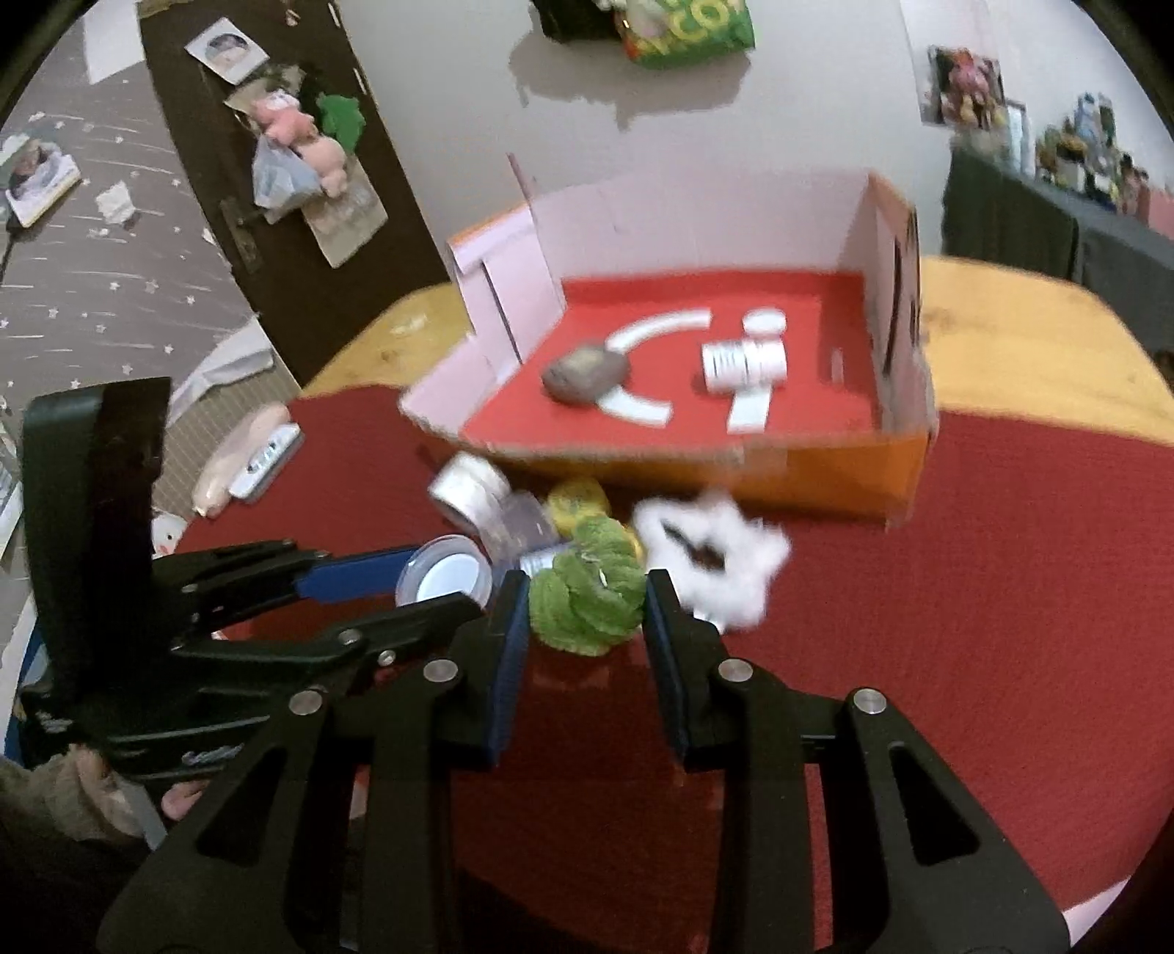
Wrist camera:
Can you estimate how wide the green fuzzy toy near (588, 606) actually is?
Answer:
I'd say 3.0cm.
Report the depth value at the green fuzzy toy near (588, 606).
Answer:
10.8cm or so.
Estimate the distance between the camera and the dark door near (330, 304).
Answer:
Estimated at 126.0cm.
